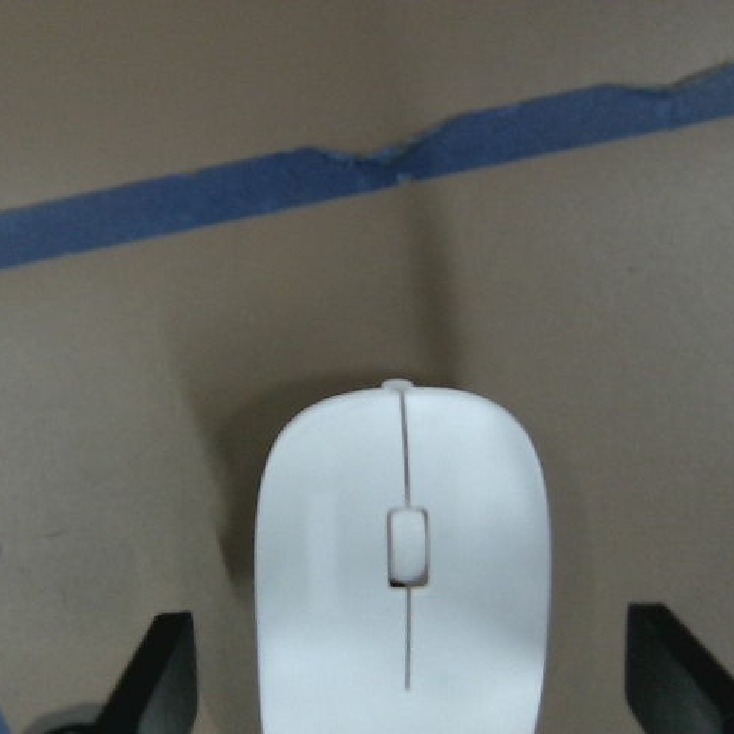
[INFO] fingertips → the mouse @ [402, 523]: 40 millimetres
